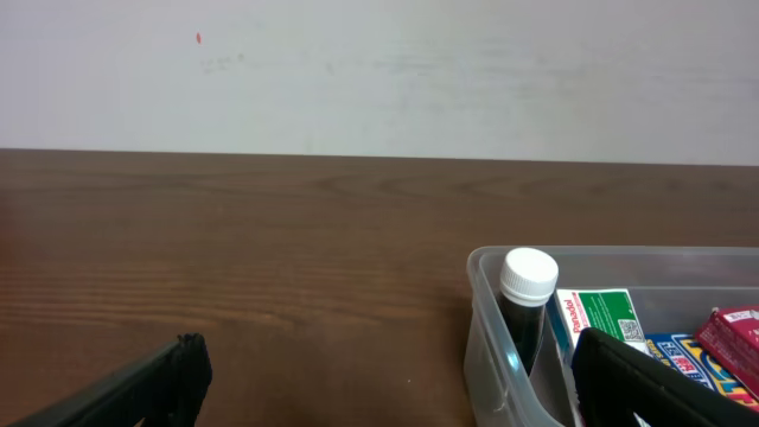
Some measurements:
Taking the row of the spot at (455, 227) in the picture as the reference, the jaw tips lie below it.
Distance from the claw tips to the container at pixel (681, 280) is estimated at 27.8cm.
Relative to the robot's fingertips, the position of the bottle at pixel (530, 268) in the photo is higher.
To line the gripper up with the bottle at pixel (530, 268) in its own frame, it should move 8.2cm to the right and 4.7cm down.
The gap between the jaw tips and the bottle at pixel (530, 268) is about 14.2cm.
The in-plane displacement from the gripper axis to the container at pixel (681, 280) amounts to 21.3cm to the right and 9.0cm down.
